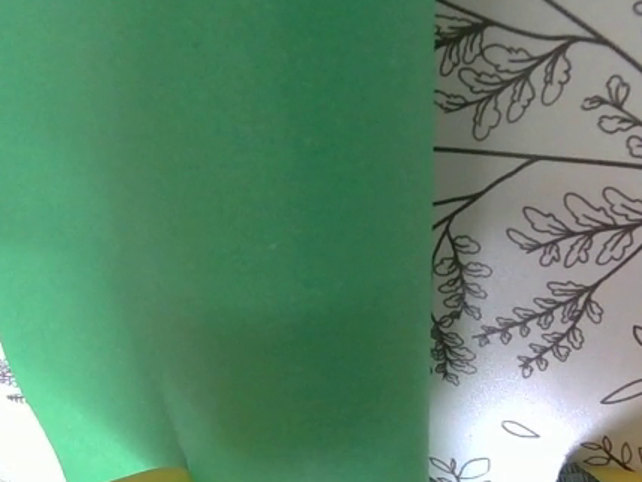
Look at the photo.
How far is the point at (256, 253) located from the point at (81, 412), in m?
Just about 0.062 m.
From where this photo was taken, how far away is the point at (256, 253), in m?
The point at (256, 253) sits about 0.069 m away.
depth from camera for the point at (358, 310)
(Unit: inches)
Somewhere near 2.7 in.
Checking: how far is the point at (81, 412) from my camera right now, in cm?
It's 11.0 cm away.
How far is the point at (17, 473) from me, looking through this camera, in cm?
Approximately 14.1 cm.
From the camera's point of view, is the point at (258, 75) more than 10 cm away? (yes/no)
no
